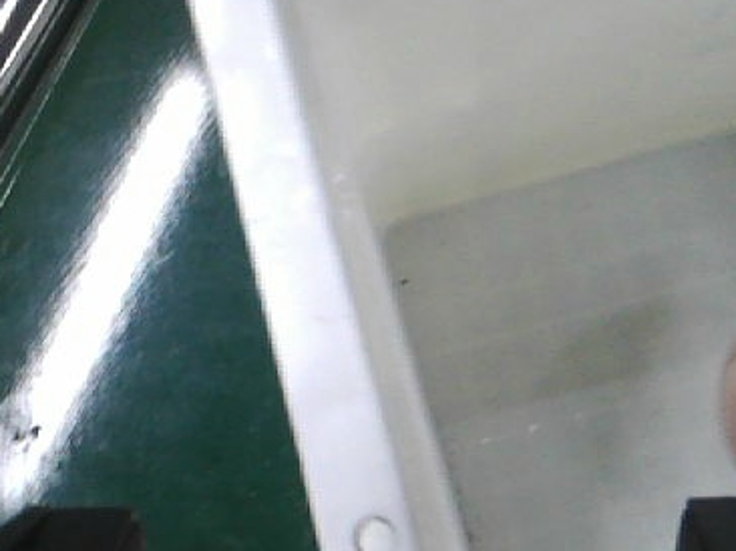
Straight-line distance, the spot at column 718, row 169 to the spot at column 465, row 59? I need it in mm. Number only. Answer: 153
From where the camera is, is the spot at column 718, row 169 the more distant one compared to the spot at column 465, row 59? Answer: yes
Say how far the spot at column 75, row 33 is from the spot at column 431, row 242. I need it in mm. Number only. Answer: 201
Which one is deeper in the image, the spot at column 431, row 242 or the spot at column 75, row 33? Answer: spot at column 75, row 33
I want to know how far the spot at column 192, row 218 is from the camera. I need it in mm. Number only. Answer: 423
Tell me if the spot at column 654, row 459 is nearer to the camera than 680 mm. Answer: yes
